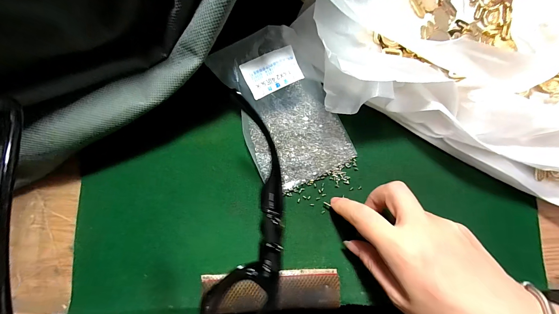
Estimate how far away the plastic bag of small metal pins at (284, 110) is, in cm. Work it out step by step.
Endpoints: (245, 38), (316, 179)
Real size ≈ 13.8 cm
Size in pixels = √((316 − 245)² + (179 − 38)²) = 158 px
Focal length ≈ 250 px
Distance from the camera = focal length × real size / size in pixels = 250 × 13.8 / 158 = 21.8 cm
